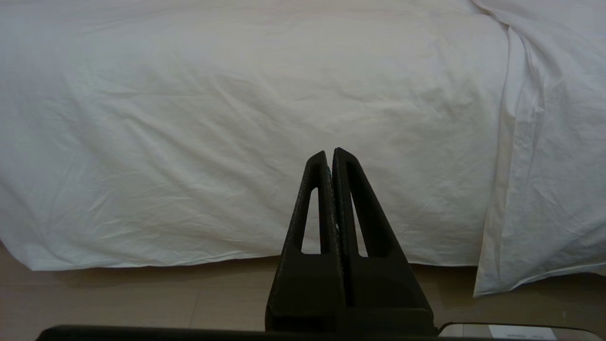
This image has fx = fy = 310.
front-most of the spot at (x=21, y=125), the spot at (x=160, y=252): the spot at (x=21, y=125)
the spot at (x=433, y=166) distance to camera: 21.5 inches
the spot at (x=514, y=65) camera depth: 19.7 inches
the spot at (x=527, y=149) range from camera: 19.3 inches
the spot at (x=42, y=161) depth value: 21.4 inches
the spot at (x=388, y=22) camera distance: 23.0 inches
